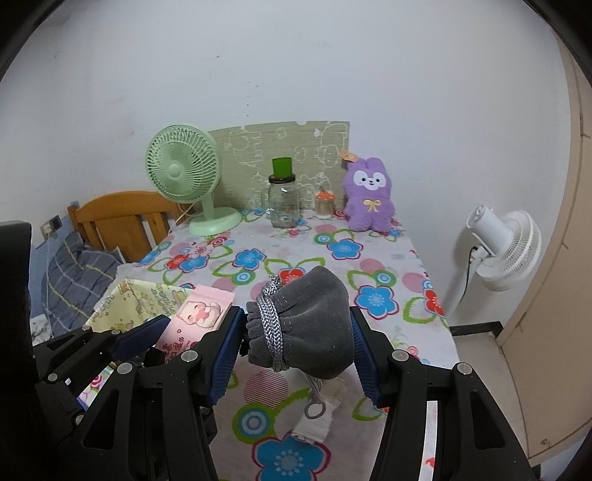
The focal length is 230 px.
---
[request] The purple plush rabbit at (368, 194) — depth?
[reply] I'd estimate 0.560 m.
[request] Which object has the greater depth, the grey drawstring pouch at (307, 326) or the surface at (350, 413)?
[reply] The surface at (350, 413) is the more distant one.
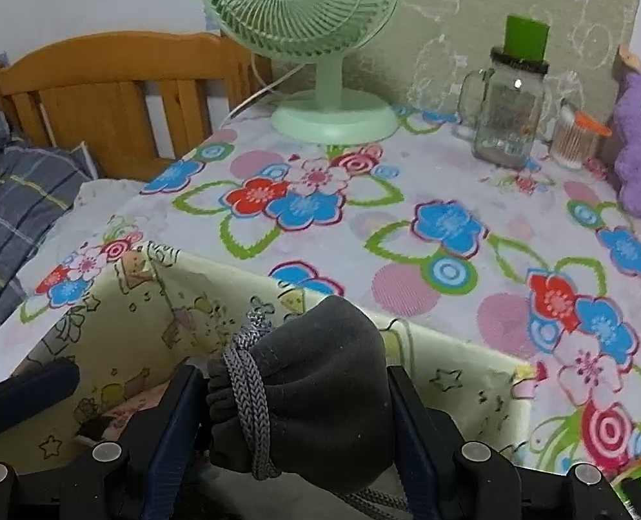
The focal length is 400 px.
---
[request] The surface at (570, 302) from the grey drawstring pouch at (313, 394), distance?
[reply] The distance is about 0.290 m.
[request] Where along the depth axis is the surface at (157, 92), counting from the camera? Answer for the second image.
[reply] Looks like 0.716 m.
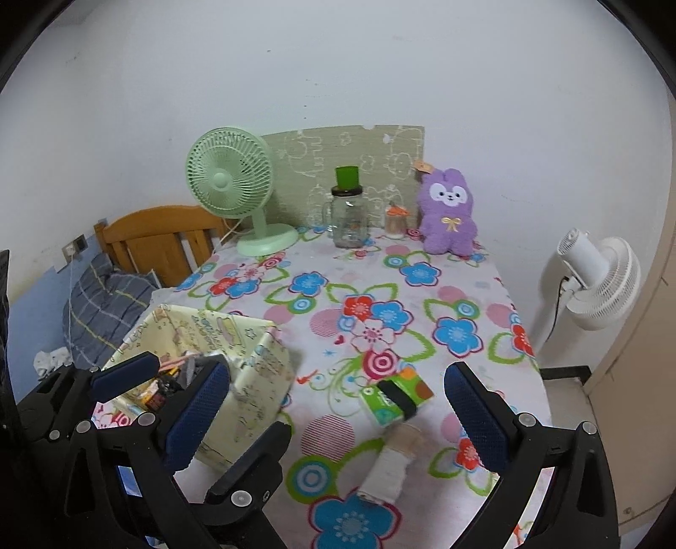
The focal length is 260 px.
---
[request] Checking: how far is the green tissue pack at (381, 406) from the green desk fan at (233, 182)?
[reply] That's roughly 0.485 m.
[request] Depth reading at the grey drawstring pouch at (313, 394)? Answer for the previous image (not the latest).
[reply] Roughly 0.099 m from the viewpoint.
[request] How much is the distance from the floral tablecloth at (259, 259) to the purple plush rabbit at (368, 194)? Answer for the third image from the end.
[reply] Just about 0.323 m.
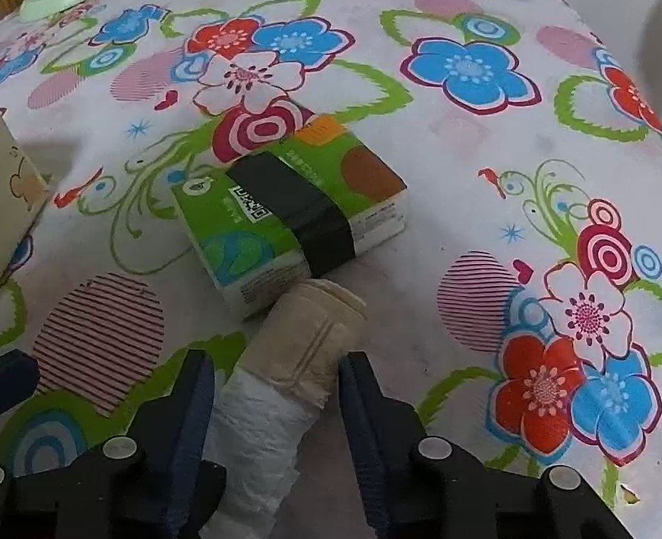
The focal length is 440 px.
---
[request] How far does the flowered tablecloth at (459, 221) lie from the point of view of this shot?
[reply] Close to 0.167 m.
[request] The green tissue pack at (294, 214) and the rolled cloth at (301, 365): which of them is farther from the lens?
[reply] The green tissue pack is deeper.
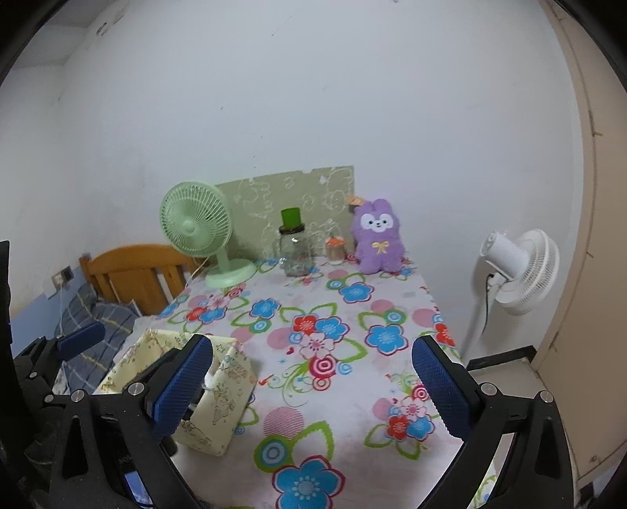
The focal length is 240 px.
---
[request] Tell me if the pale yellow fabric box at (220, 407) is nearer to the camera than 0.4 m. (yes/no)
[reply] yes
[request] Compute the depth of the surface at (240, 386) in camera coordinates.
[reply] 0.303 m from the camera.
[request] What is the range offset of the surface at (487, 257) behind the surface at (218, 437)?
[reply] Estimated 0.358 m.
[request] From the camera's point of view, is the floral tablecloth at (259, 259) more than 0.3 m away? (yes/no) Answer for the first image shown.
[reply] yes
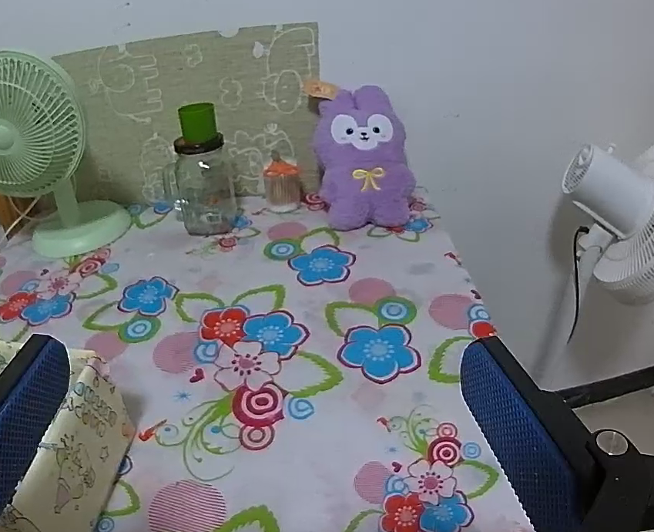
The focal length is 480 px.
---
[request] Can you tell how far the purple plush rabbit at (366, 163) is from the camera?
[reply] Close to 0.657 m.
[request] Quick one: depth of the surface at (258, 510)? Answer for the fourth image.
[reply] Looks like 0.097 m.
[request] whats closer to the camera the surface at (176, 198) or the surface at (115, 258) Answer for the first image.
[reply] The surface at (176, 198) is closer to the camera.
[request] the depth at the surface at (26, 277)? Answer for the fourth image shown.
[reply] Somewhere near 0.164 m.
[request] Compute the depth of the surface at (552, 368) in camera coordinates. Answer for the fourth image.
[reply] The depth is 0.131 m.
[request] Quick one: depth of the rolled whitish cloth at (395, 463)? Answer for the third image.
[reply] Estimated at 0.206 m.
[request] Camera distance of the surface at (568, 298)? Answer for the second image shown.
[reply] It's roughly 0.295 m from the lens.
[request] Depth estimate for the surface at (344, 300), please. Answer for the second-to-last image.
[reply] 0.548 m, roughly.
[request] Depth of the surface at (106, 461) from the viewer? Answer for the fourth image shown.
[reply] Close to 0.068 m.
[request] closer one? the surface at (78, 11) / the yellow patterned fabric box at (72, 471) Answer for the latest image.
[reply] The yellow patterned fabric box at (72, 471) is nearer.
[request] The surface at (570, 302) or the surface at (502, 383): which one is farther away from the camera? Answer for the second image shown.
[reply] That would be the surface at (570, 302).
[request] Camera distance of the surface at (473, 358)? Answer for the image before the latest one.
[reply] Its depth is about 0.964 m.
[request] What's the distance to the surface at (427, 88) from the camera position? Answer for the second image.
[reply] That's 0.559 m.
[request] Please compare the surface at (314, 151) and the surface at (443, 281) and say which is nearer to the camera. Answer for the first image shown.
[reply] The closer one is the surface at (314, 151).
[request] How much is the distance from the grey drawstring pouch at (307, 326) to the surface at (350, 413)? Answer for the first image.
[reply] The distance is about 0.209 m.
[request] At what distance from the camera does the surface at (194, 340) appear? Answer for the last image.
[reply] Its depth is about 0.486 m.
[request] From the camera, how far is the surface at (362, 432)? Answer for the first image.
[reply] The surface at (362, 432) sits about 0.195 m away.
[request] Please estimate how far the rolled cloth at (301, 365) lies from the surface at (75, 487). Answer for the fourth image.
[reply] They're about 0.070 m apart.
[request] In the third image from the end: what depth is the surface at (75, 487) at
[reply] The camera is 0.060 m from the surface at (75, 487).
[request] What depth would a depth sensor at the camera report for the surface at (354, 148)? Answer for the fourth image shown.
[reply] I'd say 0.157 m.
